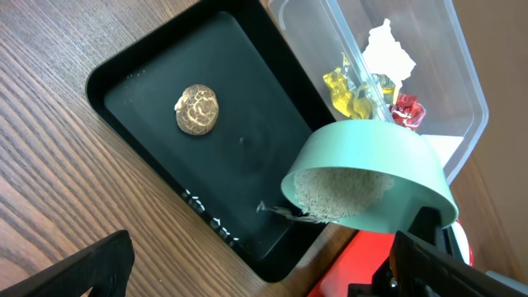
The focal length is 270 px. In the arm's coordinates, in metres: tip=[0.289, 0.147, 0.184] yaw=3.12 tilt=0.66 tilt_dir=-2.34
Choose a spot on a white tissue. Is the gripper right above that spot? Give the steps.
White tissue: at (389, 62)
Spot straight below the gripper: (172, 183)
Gap right in the image ≈ 0.274 m
Gap up in the image ≈ 0.156 m
Image right, in the arm's axes = (cos(yaw), sin(yaw)) = (cos(3.12), sin(3.12)) = (-1.000, 0.022)
Image up, in the arm's axes = (-sin(yaw), cos(yaw)) = (-0.022, -1.000)
Move = gap right * image right + gap up * image up = 0.274 * (-1.000, 0.022) + 0.156 * (-0.022, -1.000) = (-0.277, -0.150) m
New position = tip + move = (0.289, 0.147) + (-0.277, -0.150) = (0.012, -0.003) m
Length of the move = sqrt((-0.277)^2 + (-0.150)^2) = 0.315 m
Lined up (within 0.02 m)? 0.315 >= 0.02, so no
